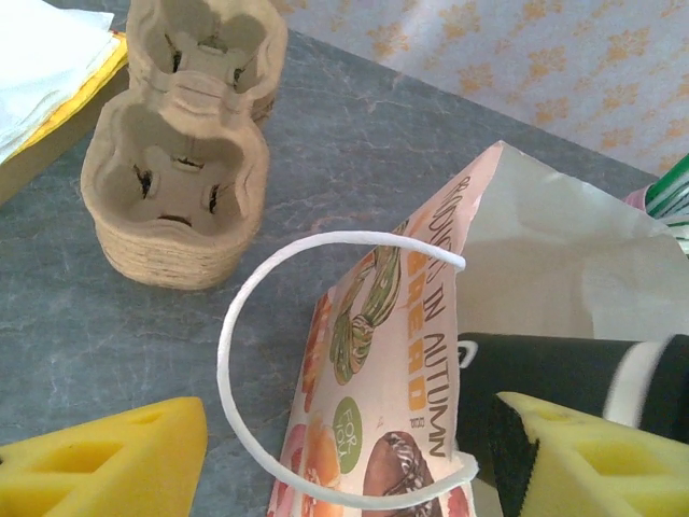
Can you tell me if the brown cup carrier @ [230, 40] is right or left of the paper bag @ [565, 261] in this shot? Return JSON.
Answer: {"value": "left"}
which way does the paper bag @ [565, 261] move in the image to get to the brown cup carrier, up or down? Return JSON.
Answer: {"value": "up"}
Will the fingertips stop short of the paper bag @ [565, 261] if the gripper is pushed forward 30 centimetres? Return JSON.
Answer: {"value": false}
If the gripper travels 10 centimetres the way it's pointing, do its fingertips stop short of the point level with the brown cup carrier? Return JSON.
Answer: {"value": true}
